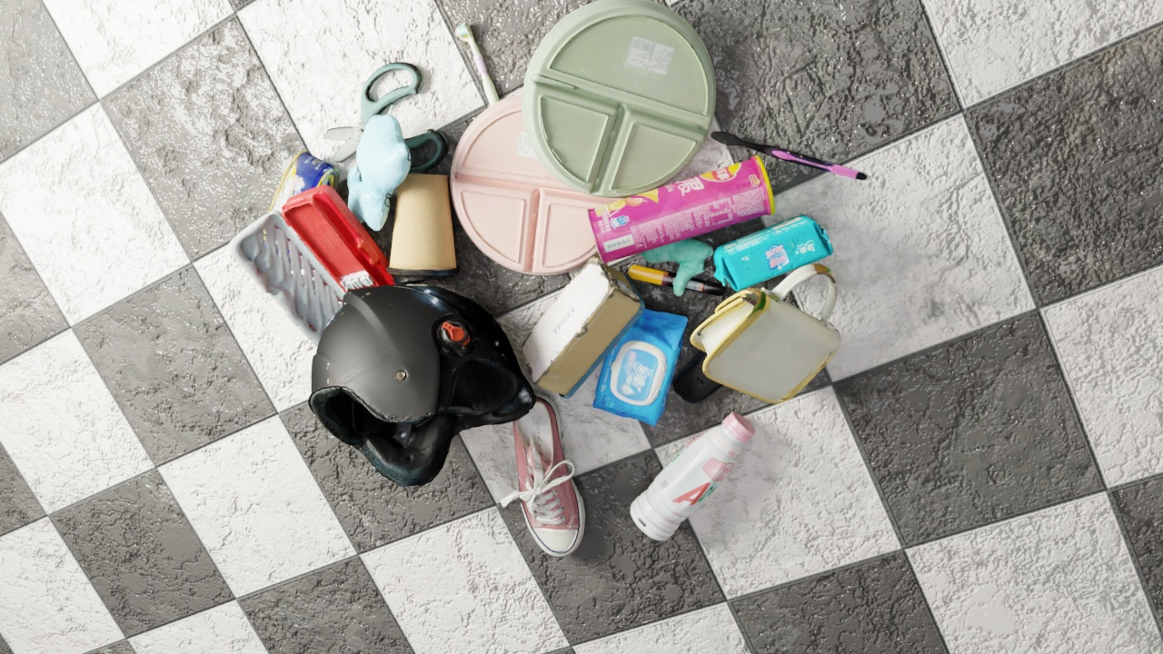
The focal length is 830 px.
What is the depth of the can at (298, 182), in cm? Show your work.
Edges: (268, 208), (340, 174)
Actual span parallel to the image plane ≈ 10.4 cm
Apparent span = √((340 − 268)² + (208 − 174)²) = 80 px
Distance from the camera = focal length × actual span ÷ apparent span = 830 × 10.4 ÷ 80 = 107.9 cm
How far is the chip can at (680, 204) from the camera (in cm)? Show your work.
Edges: (594, 236), (770, 183)
Actual span parallel to the image plane ≈ 21.6 cm
Apparent span = √((770 − 594)² + (236 − 183)²) = 184 px
Distance from the camera = focal length × actual span ÷ apparent span = 830 × 21.6 ÷ 184 = 97.4 cm
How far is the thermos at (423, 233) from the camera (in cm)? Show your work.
Edges: (414, 173), (424, 279)
Actual span parallel to the image plane ≈ 13.6 cm
Apparent span = √((424 − 414)² + (279 − 173)²) = 106 px
Distance from the camera = focal length × actual span ÷ apparent span = 830 × 13.6 ÷ 106 = 106.5 cm
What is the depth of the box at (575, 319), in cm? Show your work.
Edges: (625, 275), (535, 384)
Actual span parallel to the image plane ≈ 17.8 cm
Apparent span = √((625 − 535)² + (384 − 275)²) = 141 px
Distance from the camera = focal length × actual span ÷ apparent span = 830 × 17.8 ÷ 141 = 104.8 cm
